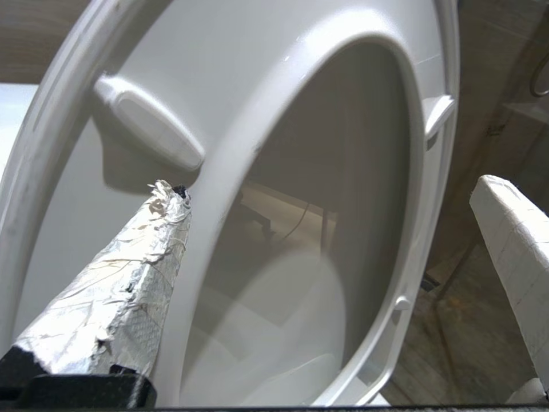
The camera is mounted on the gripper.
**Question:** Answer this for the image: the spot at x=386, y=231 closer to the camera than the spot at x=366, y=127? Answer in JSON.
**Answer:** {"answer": false}

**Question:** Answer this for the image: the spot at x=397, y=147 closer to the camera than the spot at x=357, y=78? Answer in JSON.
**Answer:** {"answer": false}

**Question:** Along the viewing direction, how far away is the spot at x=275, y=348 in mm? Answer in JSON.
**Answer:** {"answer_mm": 302}

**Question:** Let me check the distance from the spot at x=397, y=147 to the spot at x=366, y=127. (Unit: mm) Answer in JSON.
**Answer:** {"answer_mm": 33}

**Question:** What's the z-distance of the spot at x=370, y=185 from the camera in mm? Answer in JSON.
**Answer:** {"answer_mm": 286}

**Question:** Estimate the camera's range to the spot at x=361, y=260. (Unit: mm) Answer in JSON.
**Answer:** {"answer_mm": 328}

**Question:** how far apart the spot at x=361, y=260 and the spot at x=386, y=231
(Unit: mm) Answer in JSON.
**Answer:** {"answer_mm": 34}

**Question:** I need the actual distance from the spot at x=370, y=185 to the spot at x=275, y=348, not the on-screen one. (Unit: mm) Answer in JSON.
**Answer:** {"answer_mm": 153}

